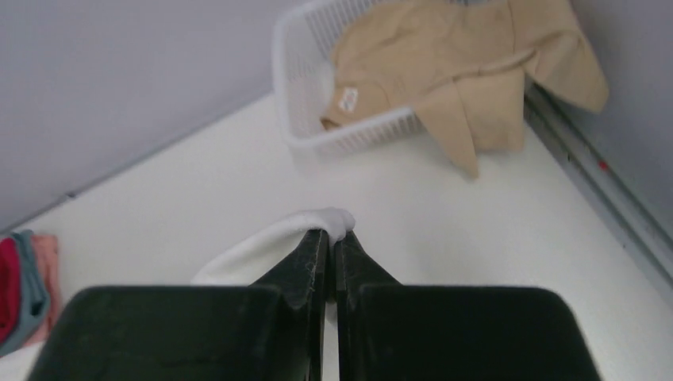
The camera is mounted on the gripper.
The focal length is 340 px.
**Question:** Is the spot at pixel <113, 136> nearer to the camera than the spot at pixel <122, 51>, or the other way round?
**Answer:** the spot at pixel <122, 51>

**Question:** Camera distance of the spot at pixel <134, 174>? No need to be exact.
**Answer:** 67 cm

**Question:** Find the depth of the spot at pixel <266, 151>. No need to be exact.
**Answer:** 58 cm

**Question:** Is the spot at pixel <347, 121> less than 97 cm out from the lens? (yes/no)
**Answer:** yes

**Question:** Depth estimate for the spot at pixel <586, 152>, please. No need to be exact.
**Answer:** 42 cm

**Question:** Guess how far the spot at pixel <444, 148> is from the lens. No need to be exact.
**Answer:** 40 cm

